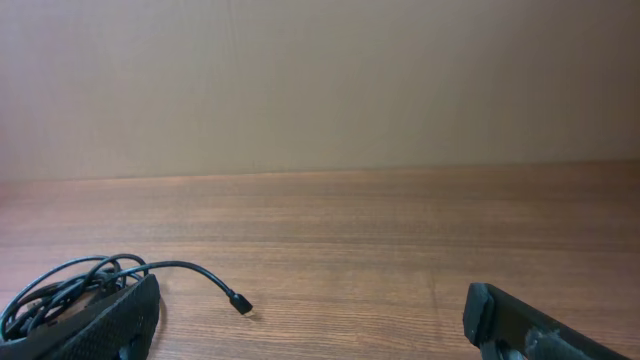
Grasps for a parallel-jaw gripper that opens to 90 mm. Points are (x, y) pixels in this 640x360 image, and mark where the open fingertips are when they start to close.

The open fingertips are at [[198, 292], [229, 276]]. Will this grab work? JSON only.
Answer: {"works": true}

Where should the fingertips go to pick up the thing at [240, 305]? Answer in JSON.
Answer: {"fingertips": [[202, 291], [223, 274]]}

